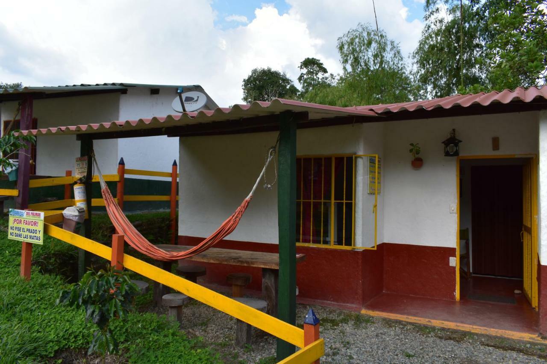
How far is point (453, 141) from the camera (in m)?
4.844
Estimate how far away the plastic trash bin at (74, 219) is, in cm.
455.5
